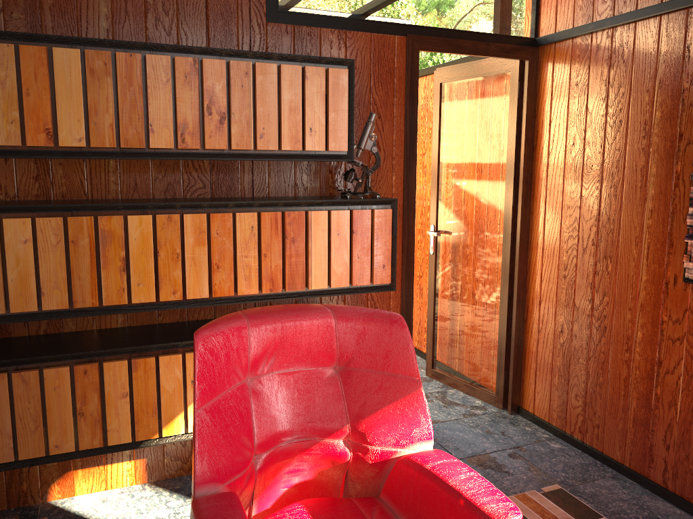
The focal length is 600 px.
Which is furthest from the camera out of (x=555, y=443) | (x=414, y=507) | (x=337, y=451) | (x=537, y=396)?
(x=537, y=396)

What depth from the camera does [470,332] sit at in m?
3.51

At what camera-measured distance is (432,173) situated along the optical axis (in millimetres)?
3668

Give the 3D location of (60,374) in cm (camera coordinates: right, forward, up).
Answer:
(-98, 205, -39)

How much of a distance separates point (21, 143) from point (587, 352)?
8.13ft

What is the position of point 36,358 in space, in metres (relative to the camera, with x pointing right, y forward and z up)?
(-1.05, 2.03, -0.34)

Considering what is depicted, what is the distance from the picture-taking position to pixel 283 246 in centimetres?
233

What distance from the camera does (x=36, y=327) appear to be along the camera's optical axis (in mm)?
2294

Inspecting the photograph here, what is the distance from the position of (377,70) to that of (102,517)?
7.09 feet

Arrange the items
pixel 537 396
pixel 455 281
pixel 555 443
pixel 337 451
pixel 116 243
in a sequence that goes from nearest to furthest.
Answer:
pixel 337 451 → pixel 116 243 → pixel 555 443 → pixel 537 396 → pixel 455 281

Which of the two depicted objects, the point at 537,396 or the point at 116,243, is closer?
the point at 116,243

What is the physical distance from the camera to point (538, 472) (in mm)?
2658

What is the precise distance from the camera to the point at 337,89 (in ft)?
7.51

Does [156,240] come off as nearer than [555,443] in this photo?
Yes

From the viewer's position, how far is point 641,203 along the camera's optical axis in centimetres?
249

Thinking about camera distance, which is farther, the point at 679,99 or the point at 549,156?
the point at 549,156

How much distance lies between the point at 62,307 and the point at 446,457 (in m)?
1.37

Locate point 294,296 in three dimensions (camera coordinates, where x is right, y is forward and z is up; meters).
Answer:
(-0.20, 2.37, -0.15)

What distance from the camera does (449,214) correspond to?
3579mm

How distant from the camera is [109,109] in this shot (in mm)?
1992

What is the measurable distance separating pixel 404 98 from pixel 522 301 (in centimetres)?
125

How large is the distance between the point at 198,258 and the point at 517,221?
1.75m

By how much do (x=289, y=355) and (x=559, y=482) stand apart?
1615 mm
